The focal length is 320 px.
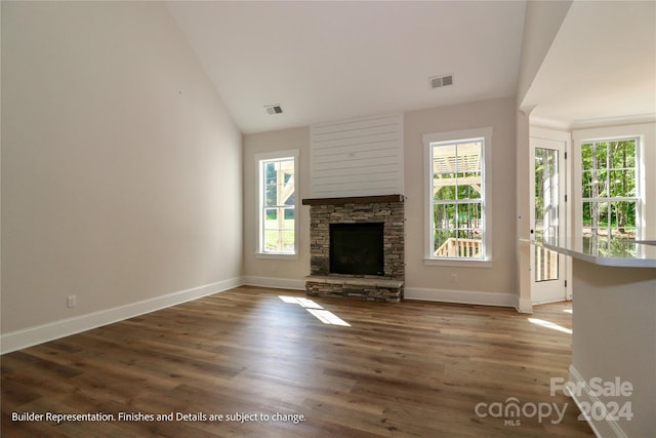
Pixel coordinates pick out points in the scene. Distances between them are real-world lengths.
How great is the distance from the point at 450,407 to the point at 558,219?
3924mm

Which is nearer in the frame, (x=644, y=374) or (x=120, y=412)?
(x=644, y=374)

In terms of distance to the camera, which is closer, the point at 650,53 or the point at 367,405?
the point at 367,405

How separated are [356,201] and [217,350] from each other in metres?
2.97

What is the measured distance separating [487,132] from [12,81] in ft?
17.8

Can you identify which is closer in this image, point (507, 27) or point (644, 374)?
point (644, 374)

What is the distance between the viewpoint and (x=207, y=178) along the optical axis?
5270 mm

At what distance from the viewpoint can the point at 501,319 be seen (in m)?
3.79

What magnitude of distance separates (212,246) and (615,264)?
518 centimetres

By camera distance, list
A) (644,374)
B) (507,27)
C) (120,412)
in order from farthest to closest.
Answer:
(507,27) > (120,412) > (644,374)

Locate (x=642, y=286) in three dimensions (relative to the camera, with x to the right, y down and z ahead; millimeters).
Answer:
(1404, 302, 1417)

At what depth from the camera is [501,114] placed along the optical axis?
4438mm

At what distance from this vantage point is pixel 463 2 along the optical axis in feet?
11.5

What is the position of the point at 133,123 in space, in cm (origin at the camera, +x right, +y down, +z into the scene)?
(-249, -122, 406)

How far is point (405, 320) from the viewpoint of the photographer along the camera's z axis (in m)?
3.77

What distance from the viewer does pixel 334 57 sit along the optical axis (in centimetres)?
442

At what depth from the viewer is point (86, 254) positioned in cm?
354

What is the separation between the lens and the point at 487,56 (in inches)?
156

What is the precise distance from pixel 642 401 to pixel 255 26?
4.97 metres

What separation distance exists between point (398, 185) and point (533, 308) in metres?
2.52

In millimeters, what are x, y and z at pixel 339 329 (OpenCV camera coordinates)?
(129, 1207, 3459)

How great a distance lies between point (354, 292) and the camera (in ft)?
16.3

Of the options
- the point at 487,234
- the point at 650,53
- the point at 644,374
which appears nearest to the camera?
the point at 644,374
